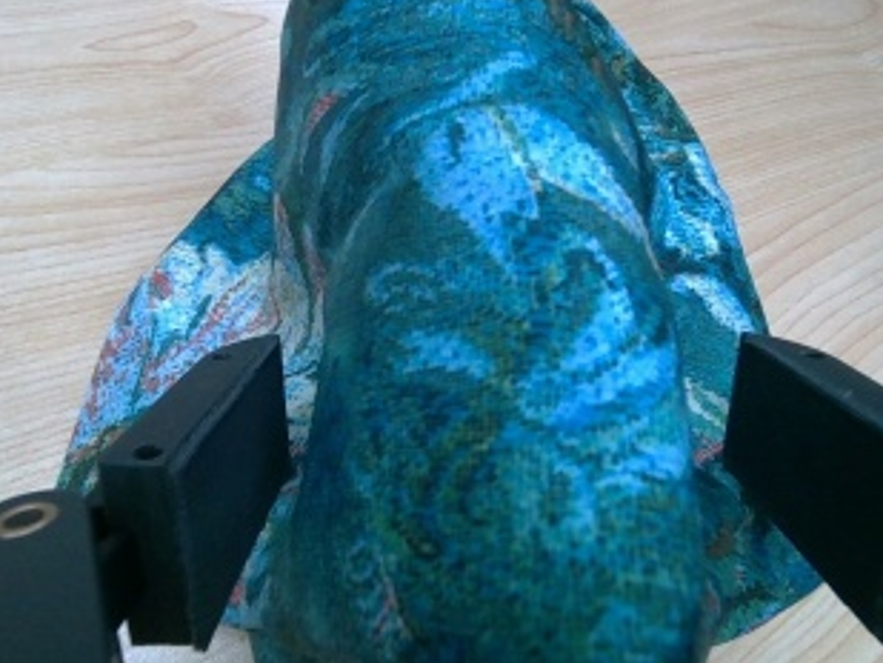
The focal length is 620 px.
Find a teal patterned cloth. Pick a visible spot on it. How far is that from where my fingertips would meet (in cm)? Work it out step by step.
Where the fingertips would meet: pixel (496, 370), depth ≈ 11.2 cm
Teal patterned cloth: pixel (472, 235), depth ≈ 6.5 cm
Forward = object depth - fingertip depth = 6.5 - 11.2 = -4.7 cm
Right of the fingertips ≈ -0.7 cm
Down from the fingertips ≈ -1.7 cm
Total distance = √(forward² + right² + down²) = √((-4.7)² + (-0.7)² + (-1.7)²) = 5.0 cm
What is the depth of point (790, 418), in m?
0.080
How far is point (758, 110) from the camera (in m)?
0.259
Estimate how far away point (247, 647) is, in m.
0.113
